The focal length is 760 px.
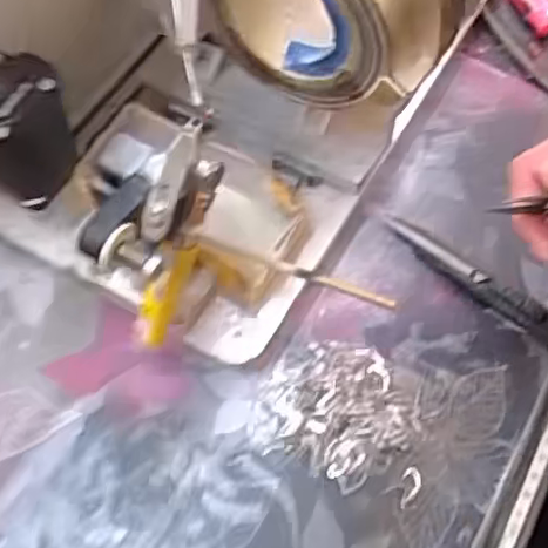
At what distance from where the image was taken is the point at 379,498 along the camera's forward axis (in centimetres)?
37.1

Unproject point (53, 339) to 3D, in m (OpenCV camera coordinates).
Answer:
(-0.116, 0.034, 0.409)

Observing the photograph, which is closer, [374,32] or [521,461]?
[374,32]

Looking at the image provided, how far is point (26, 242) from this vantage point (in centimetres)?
41.1

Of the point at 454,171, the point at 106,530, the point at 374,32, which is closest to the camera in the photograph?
the point at 374,32

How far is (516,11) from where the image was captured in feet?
1.65

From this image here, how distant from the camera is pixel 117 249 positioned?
287 mm

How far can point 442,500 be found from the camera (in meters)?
0.37

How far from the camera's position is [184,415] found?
1.280 ft

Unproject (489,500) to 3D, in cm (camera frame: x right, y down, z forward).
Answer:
(10.3, 10.7, 36.9)

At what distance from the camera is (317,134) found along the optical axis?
15.97 inches

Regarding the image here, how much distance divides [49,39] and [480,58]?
269 mm

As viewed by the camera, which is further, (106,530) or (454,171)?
(454,171)

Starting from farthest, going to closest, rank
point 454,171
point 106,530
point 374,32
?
1. point 454,171
2. point 106,530
3. point 374,32

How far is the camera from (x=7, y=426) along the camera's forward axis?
1.287 feet

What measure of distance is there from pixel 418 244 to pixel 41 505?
233 mm

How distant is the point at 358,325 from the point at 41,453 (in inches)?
6.75

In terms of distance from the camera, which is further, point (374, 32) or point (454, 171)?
point (454, 171)

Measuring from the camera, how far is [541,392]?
0.39 metres

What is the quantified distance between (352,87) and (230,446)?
184 millimetres

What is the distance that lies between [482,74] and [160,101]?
20.8cm

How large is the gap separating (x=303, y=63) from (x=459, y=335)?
0.558 ft

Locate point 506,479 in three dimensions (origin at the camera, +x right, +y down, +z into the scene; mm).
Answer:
(112, 98, 370)
